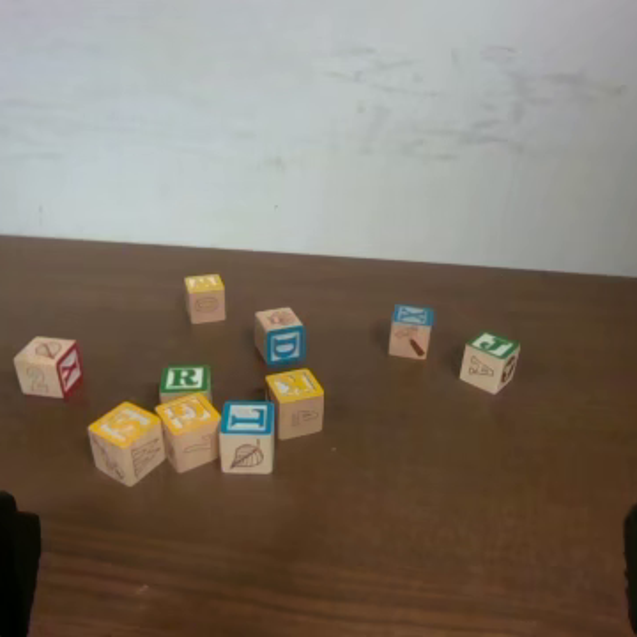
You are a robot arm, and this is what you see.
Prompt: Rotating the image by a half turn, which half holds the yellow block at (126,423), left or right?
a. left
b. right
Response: b

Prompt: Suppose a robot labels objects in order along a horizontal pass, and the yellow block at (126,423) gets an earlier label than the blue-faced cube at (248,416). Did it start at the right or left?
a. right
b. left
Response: b

